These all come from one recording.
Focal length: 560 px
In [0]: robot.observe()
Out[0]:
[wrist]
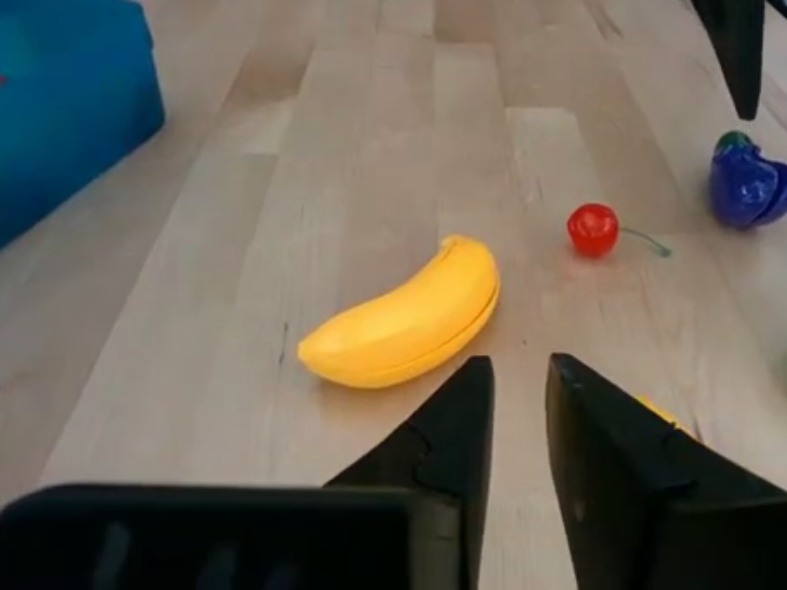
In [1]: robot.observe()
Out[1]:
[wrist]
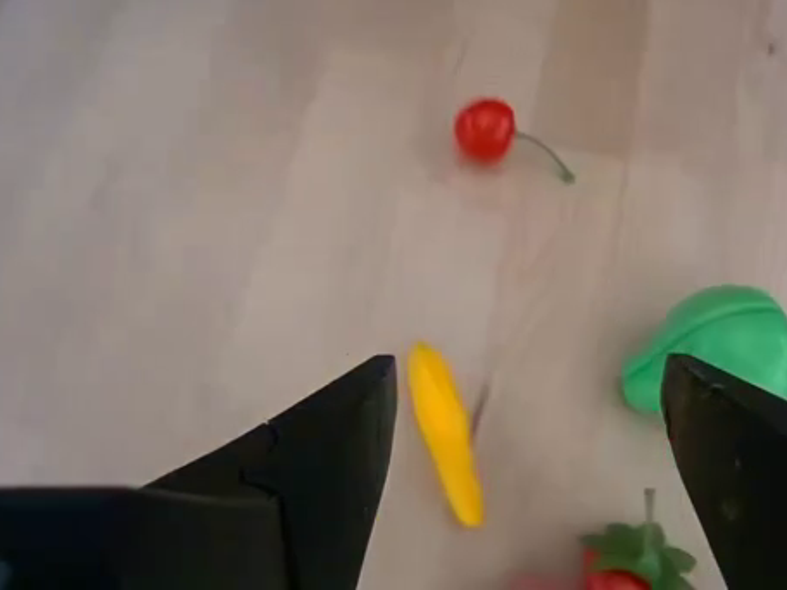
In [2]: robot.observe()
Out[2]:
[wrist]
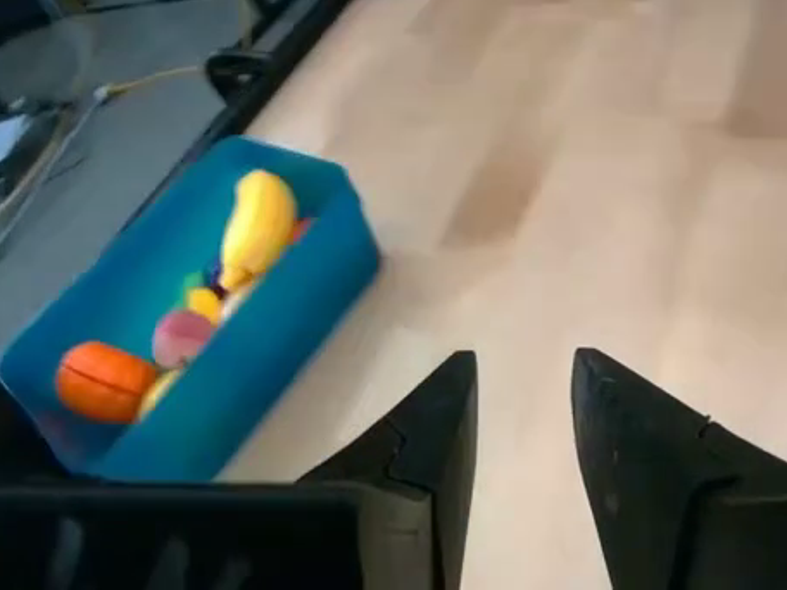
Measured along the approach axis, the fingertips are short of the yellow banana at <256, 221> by 21 centimeters.
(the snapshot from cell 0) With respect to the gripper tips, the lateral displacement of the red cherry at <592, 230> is 5 centimeters to the right.
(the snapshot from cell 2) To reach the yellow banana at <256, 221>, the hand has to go left.
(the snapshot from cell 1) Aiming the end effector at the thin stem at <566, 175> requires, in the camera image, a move up.
